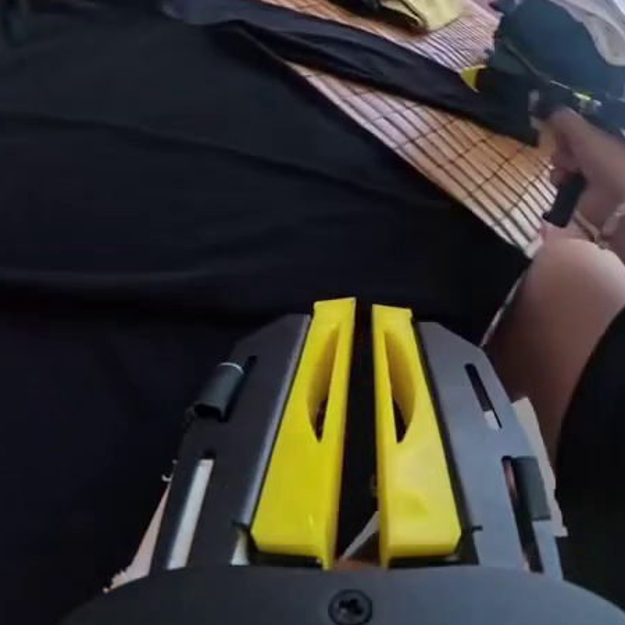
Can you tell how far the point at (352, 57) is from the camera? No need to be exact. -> Approximately 46 cm
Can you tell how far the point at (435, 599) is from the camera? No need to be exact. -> Approximately 5 cm
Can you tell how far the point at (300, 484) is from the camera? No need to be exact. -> Approximately 7 cm
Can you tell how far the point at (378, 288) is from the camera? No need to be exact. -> Approximately 31 cm
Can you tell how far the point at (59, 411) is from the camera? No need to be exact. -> Approximately 20 cm
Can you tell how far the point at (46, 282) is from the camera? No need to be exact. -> Approximately 23 cm
